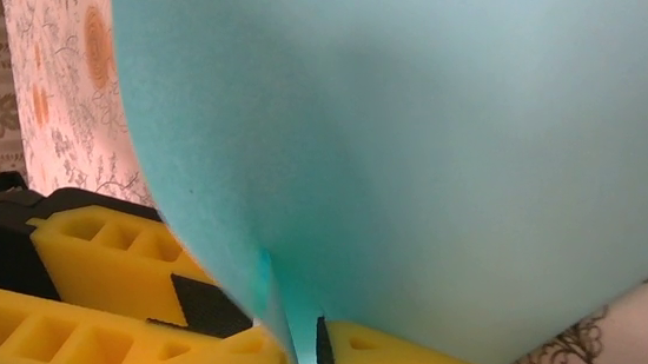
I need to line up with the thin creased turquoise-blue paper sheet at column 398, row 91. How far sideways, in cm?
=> 1.3 to the right
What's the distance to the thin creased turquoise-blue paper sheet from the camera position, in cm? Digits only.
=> 6.8
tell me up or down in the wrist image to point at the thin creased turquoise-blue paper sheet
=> up
